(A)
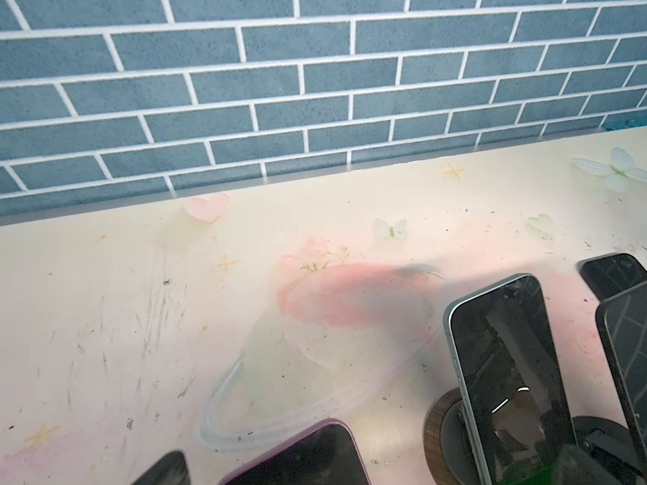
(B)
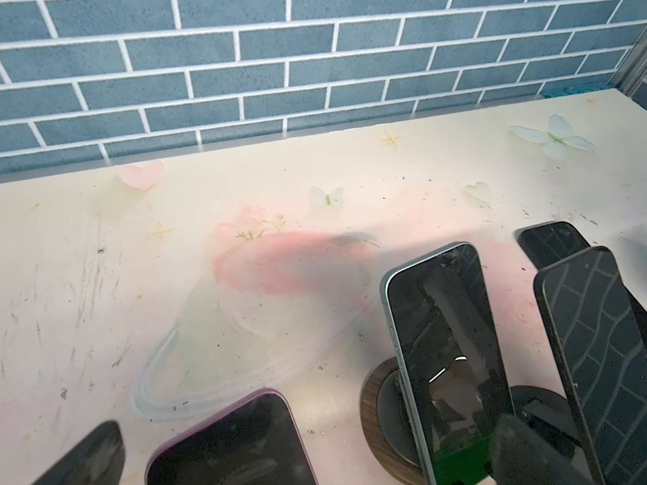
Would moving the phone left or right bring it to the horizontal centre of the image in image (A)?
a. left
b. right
a
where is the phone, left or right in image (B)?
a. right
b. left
a
